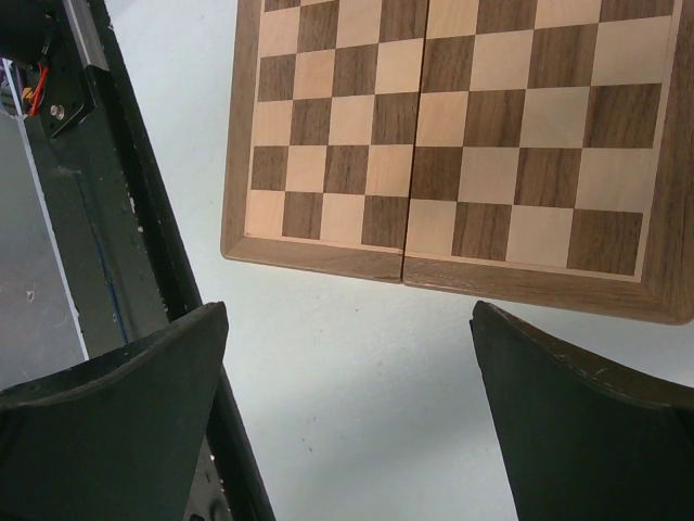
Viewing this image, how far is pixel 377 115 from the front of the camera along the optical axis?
0.255 metres

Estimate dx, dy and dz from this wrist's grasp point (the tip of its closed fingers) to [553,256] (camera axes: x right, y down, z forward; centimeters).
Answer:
(10.5, -2.0, 6.7)

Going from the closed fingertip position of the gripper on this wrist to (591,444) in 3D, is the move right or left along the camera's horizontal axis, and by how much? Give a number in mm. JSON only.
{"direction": "right", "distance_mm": 45}

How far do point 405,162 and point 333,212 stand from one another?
55 mm

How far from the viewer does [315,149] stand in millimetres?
274

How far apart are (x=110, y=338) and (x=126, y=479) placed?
366 mm

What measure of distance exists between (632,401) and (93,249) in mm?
450

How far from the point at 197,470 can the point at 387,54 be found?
35.3 centimetres

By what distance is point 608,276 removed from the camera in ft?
0.678

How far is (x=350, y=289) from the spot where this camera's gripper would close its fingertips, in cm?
14.5

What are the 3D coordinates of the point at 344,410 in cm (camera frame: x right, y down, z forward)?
(-0.5, 10.5, 30.1)

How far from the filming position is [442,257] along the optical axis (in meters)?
0.241

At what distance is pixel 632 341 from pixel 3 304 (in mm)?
601

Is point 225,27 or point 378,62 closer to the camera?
point 378,62

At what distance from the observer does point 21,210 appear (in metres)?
0.458

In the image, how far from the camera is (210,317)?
0.434 feet

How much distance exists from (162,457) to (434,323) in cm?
19.7

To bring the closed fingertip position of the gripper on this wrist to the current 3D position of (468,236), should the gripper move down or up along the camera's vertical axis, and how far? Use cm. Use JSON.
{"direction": "up", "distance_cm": 3.2}

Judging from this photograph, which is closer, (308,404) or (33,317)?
(308,404)

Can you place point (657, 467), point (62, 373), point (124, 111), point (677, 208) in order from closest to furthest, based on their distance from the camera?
1. point (657, 467)
2. point (62, 373)
3. point (677, 208)
4. point (124, 111)

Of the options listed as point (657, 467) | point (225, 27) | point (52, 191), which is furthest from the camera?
point (52, 191)

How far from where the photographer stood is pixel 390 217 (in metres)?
0.254

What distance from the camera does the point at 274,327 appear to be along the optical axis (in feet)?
1.063

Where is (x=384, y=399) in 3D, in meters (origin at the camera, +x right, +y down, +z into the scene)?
(0.022, 0.093, 0.287)

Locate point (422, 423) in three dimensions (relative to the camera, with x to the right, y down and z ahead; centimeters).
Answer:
(4.6, 10.5, 27.6)

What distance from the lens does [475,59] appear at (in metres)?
0.229

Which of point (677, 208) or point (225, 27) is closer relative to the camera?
point (677, 208)
